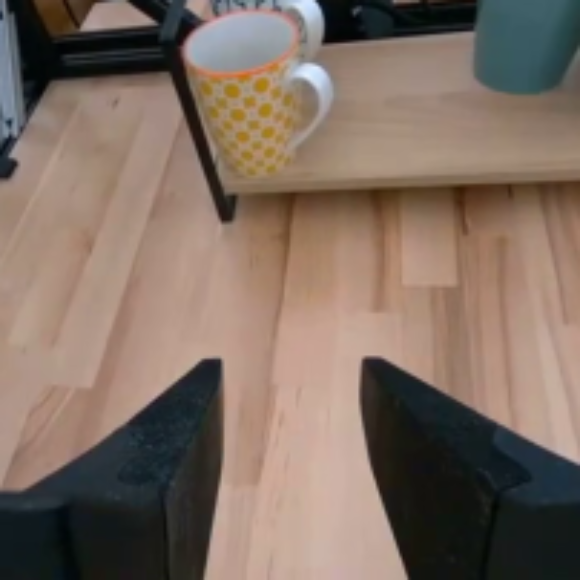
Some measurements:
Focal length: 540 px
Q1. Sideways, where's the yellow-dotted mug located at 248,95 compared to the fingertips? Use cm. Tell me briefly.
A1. Estimate: 1.0 cm left.

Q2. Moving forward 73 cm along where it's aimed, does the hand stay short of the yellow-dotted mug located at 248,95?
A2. No.

